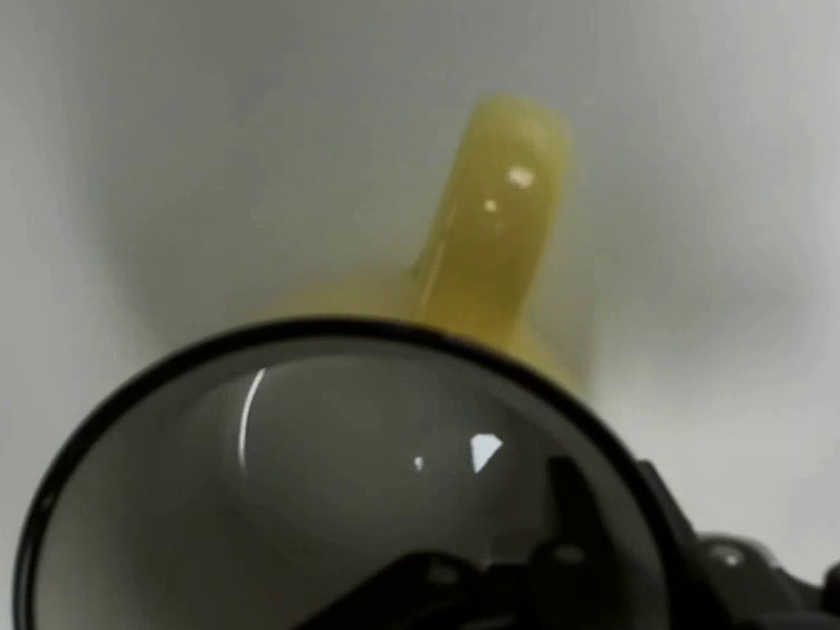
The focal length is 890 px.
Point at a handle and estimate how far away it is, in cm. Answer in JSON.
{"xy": [490, 232], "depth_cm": 17.5}
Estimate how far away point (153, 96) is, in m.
0.17
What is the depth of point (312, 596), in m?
0.20
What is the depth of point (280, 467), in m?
0.19
